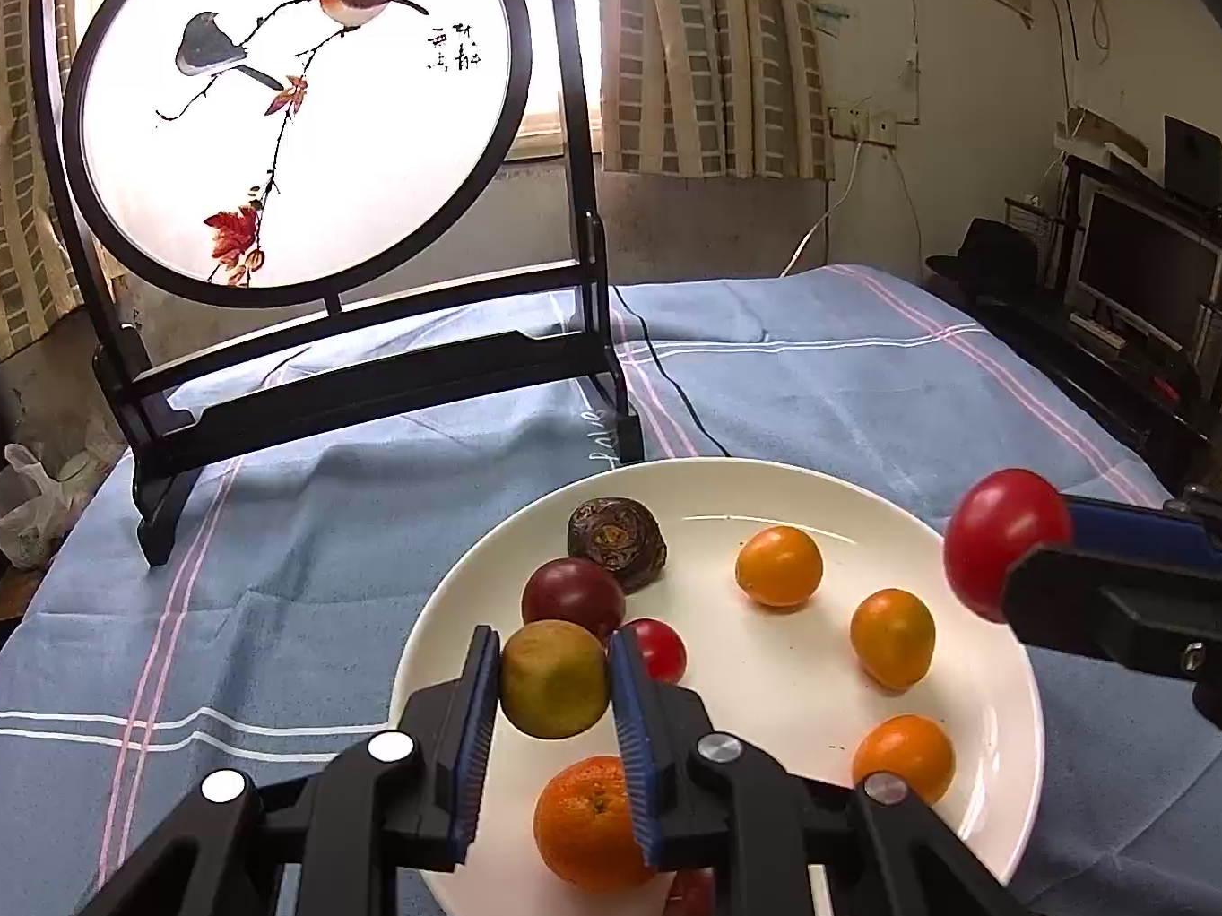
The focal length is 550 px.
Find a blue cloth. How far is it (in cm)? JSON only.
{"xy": [247, 618], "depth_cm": 25.4}
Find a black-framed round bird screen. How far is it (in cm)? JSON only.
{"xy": [290, 99], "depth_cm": 23.1}
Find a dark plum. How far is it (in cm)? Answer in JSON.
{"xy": [572, 591], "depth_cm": 21.1}
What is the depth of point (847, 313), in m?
0.504
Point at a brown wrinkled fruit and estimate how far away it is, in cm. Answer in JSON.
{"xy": [616, 531], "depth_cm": 24.6}
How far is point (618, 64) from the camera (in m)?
0.665
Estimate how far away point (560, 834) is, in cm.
14.0
